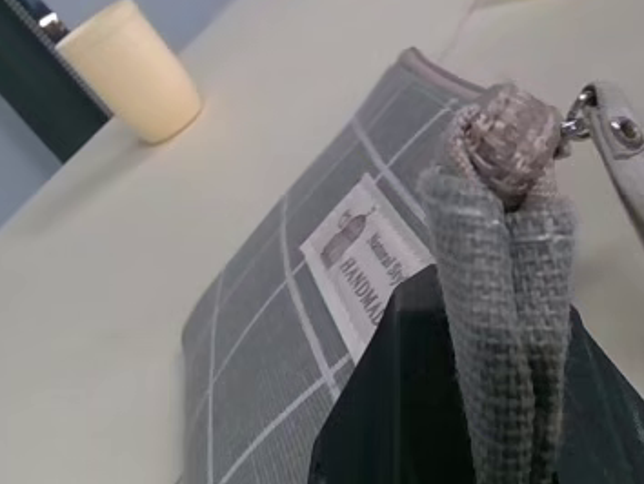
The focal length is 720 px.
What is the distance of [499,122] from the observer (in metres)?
0.065

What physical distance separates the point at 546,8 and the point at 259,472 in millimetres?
247

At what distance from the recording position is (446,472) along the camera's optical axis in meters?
0.061

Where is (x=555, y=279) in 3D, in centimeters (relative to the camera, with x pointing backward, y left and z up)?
(-5.9, -2.0, -0.3)

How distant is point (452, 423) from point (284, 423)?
0.099 m

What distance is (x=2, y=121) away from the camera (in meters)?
0.886

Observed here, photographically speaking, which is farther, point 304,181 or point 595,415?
point 304,181

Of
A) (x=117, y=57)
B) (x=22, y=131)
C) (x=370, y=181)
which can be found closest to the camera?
(x=370, y=181)

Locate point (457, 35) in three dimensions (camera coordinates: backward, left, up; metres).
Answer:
(-0.350, -0.067, 0.103)

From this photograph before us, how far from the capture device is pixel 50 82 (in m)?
0.872

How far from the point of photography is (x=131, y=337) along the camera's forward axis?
0.304 m

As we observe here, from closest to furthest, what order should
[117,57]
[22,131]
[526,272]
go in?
[526,272] < [117,57] < [22,131]

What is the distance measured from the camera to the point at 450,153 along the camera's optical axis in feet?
0.216

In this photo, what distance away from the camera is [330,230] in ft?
0.646

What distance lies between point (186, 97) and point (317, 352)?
0.376m

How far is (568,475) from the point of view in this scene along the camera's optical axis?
59 mm

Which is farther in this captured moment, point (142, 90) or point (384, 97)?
point (142, 90)

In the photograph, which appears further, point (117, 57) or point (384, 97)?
point (117, 57)

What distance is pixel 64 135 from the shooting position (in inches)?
35.69

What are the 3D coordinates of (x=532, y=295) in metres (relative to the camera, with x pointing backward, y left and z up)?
(-0.059, -0.018, -0.005)

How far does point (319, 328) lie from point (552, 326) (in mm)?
112

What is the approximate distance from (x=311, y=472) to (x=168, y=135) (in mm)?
457

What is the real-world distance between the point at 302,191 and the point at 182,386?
80 millimetres
